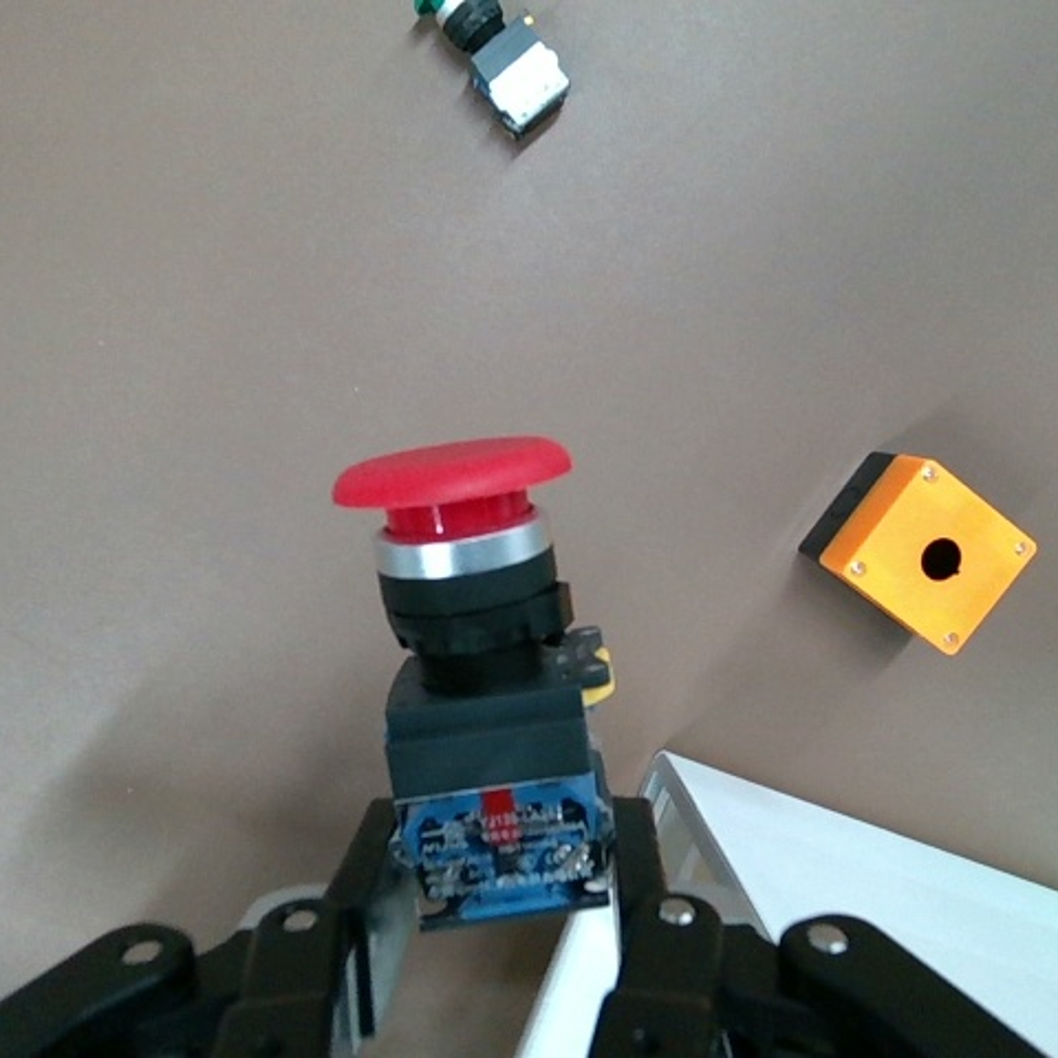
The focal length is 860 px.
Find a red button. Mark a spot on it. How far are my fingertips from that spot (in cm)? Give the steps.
Where the fingertips would meet: pixel (508, 843), depth ≈ 16.4 cm
Red button: pixel (457, 472), depth ≈ 13.3 cm
Ahead = object depth - fingertip depth = 13.3 - 16.4 = -3.1 cm
Right of the fingertips ≈ -0.6 cm
Down from the fingertips ≈ -6.9 cm
Total distance = √(ahead² + right² + down²) = √((-3.1)² + (-0.6)² + (-6.9)²) = 7.6 cm
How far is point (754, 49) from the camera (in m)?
0.44
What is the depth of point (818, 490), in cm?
48.0
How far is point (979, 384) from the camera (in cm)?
47.7
